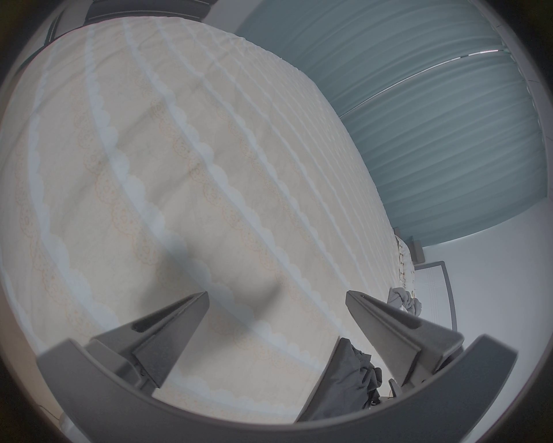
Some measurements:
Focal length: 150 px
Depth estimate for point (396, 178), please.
1166 millimetres
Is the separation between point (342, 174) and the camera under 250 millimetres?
no
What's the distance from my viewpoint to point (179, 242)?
107 millimetres
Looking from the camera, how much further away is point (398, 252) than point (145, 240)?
973 millimetres
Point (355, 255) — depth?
328 millimetres
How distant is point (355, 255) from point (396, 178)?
1373 millimetres
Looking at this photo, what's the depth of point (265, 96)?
262 millimetres
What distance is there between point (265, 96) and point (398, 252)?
1456 millimetres
